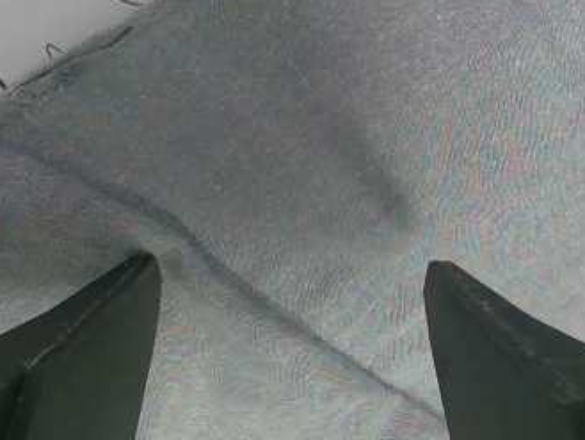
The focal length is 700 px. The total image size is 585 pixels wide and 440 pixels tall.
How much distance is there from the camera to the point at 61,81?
0.394 feet

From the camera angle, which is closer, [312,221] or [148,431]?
[312,221]

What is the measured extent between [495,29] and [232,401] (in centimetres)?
10.8

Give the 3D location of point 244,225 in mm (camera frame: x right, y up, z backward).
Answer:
(-10, -1, -147)

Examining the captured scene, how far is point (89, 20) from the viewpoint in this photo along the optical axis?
0.12 metres

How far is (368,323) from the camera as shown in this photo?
0.17 metres

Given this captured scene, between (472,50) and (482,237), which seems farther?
(482,237)

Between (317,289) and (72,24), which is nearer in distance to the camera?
(72,24)

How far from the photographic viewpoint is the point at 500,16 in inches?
5.23

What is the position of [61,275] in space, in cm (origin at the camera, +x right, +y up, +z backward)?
(-4.7, -1.1, -14.3)

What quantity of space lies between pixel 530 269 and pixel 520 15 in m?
0.07

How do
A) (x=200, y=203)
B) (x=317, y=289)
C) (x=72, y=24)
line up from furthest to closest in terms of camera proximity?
1. (x=317, y=289)
2. (x=200, y=203)
3. (x=72, y=24)

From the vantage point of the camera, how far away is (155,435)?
17.8cm

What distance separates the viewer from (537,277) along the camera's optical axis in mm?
179

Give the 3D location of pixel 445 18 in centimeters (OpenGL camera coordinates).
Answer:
(2.9, 3.8, -13.0)

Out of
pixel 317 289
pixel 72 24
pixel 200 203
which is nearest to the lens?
pixel 72 24

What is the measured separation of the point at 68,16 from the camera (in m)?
0.12

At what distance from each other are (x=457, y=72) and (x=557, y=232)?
0.06 metres

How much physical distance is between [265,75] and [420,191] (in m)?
0.05

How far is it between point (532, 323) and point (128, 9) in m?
0.08

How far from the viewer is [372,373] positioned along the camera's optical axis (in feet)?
0.60

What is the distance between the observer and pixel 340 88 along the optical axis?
0.438ft

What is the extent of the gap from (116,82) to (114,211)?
2.7cm
